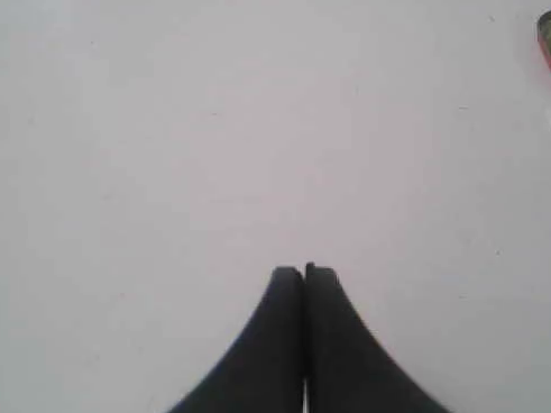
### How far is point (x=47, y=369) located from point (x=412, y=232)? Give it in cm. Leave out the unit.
16.5

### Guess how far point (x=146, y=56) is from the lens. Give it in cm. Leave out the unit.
35.0

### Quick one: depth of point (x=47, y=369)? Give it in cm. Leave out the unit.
22.5

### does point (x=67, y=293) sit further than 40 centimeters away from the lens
no

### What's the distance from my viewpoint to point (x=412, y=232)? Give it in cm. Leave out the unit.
26.2

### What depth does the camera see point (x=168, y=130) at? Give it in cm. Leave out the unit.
30.7

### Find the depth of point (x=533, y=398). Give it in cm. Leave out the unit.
21.5

